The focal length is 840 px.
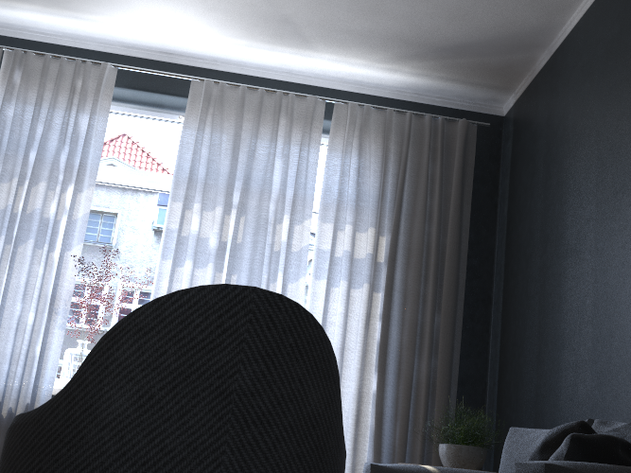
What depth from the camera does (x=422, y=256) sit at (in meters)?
5.04

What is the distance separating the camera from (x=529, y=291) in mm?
4559

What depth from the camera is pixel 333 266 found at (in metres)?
4.98

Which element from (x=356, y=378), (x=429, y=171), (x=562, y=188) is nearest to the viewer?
(x=562, y=188)

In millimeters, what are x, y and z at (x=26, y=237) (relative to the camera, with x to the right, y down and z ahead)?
(-1629, 8, 4883)

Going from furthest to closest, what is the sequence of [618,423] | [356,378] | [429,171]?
[429,171] → [356,378] → [618,423]

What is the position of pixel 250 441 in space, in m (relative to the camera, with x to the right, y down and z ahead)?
(-0.11, 0.34, 1.39)

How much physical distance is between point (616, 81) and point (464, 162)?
161 cm

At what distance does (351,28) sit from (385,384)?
81.3 inches

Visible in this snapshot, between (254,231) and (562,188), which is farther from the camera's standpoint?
(254,231)

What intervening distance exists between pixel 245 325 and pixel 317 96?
4.24m

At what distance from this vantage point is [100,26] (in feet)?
17.1

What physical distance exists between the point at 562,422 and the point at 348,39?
8.26 ft

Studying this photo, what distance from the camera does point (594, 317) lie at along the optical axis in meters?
3.62

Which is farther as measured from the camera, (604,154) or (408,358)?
(408,358)

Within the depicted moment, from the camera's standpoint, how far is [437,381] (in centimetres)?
486

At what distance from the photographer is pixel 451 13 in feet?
14.9

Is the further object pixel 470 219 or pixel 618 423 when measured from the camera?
pixel 470 219

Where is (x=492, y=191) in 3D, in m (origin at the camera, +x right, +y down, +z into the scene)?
(1.16, -0.29, 5.43)

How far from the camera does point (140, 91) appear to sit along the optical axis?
5.39 metres

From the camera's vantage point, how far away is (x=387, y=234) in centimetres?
511

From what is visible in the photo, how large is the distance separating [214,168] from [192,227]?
376mm

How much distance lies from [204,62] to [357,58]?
3.30 feet
